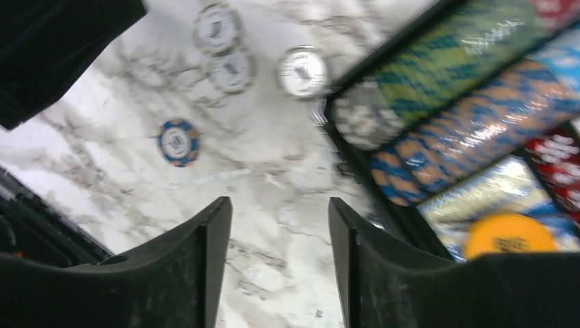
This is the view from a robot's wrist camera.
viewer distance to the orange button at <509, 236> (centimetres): 17
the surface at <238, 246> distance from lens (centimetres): 27
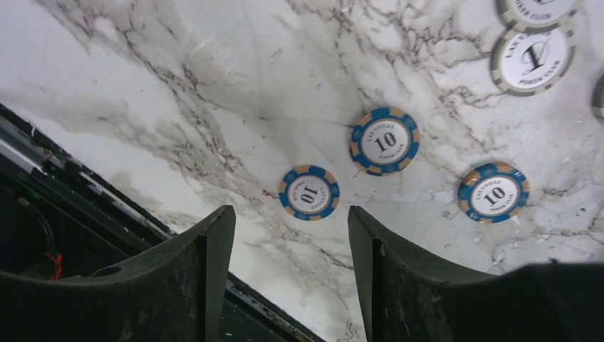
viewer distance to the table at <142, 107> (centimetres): 19
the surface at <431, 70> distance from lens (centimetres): 17
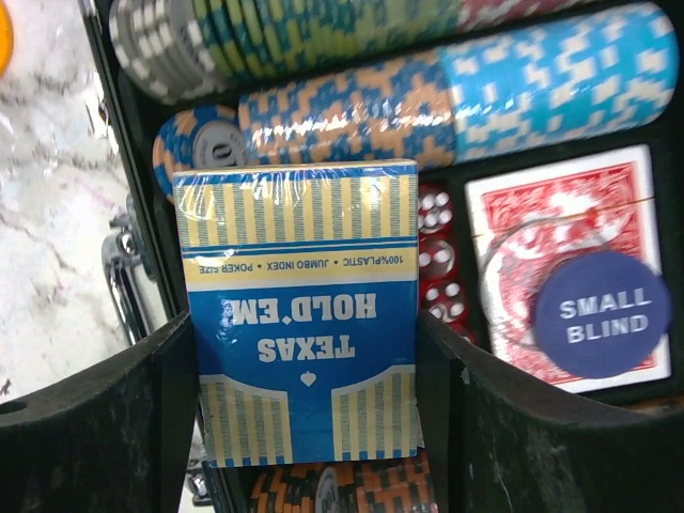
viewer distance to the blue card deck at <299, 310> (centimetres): 13
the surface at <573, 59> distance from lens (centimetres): 14
